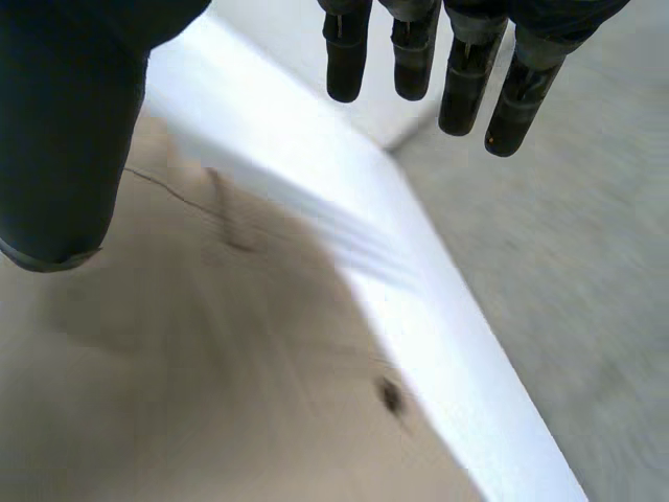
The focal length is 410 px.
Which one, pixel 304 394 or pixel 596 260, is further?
pixel 596 260

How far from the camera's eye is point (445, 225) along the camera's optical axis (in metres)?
0.785

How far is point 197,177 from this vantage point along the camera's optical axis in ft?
1.068

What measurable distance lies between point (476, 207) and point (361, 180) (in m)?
0.248

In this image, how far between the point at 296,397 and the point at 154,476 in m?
0.099

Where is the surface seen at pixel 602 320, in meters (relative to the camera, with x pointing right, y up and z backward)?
(0.375, -0.101, -0.564)

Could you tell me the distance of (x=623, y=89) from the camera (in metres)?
0.635

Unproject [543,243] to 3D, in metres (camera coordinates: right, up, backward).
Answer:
(0.336, 0.007, -0.650)

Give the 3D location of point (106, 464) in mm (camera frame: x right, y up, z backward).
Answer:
(-89, -86, -161)

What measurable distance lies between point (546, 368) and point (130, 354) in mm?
583

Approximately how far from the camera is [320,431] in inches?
9.91

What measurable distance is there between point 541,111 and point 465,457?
2.003ft

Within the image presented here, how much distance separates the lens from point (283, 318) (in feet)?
0.965

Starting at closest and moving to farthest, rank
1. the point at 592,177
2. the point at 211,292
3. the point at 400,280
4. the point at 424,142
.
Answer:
the point at 211,292 → the point at 400,280 → the point at 592,177 → the point at 424,142

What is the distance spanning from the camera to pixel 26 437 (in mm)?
149

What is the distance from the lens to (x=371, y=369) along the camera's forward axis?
0.332m

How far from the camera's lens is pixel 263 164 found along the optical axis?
16.72 inches

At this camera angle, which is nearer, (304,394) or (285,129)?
(304,394)

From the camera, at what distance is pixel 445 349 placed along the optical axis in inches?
18.54

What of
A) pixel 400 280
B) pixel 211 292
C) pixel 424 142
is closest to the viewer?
pixel 211 292

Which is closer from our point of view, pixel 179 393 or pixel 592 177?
pixel 179 393

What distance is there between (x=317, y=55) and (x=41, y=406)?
684mm

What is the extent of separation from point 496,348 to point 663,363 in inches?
7.83
